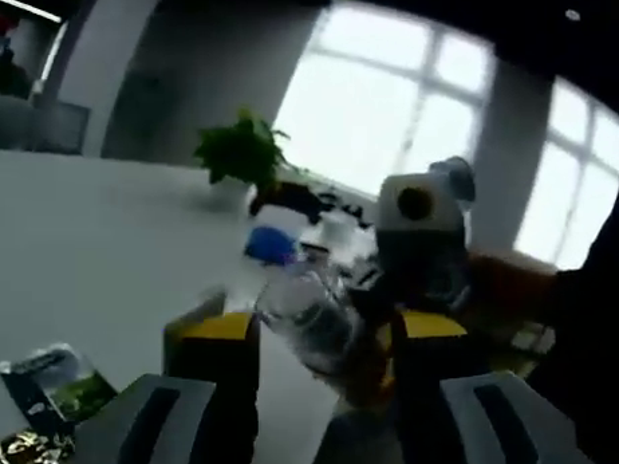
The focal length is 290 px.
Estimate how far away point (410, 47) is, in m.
2.149
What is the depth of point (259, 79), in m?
2.428
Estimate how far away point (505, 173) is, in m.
1.963
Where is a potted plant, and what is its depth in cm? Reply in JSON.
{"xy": [240, 153], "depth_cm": 96.0}
